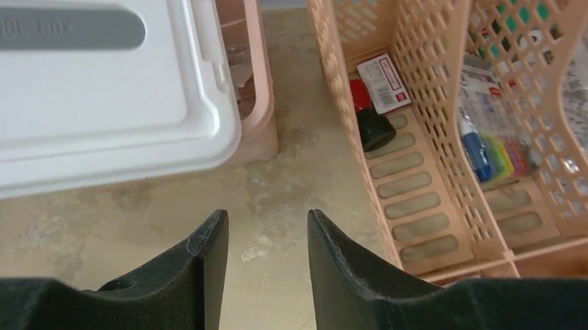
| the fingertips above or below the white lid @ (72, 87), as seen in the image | Below. |
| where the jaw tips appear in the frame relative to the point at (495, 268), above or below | Above. |
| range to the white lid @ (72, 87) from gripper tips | 193 millimetres. |
